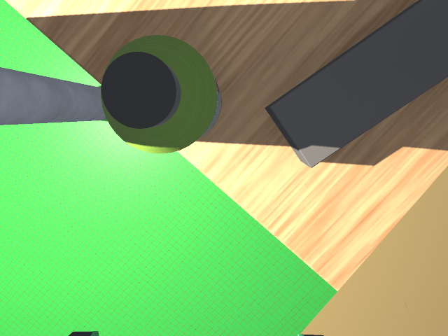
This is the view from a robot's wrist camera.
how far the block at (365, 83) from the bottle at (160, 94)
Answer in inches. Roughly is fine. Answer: 6in
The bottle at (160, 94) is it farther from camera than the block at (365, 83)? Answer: No
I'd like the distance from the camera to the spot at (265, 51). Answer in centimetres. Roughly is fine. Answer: 26cm
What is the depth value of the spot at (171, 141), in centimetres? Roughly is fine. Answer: 17cm
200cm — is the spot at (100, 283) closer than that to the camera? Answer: Yes
